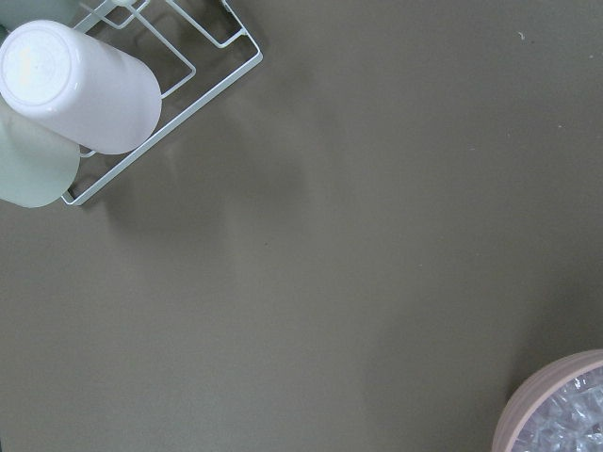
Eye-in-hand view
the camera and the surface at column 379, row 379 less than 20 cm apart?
no
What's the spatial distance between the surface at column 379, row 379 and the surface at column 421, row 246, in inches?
My estimate is 5.0 in.
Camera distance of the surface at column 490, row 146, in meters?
The surface at column 490, row 146 sits about 0.382 m away.
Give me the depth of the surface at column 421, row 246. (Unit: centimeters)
Its depth is about 38.9 cm.
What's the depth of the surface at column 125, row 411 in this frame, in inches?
Maybe 16.6 in.
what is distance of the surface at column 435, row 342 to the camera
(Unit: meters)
0.389 m.
